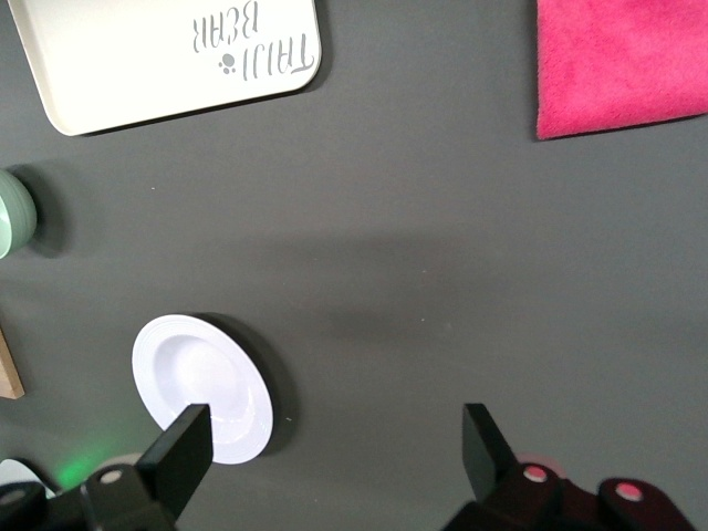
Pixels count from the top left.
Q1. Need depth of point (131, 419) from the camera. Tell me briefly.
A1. From the lens, point (131, 419) is about 26.9 inches away.

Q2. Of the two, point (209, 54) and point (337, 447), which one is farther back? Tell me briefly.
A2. Of point (209, 54) and point (337, 447), the more remote from the camera is point (337, 447).

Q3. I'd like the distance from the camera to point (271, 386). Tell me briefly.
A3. Along the camera's viewing axis, point (271, 386) is 21.6 inches out.

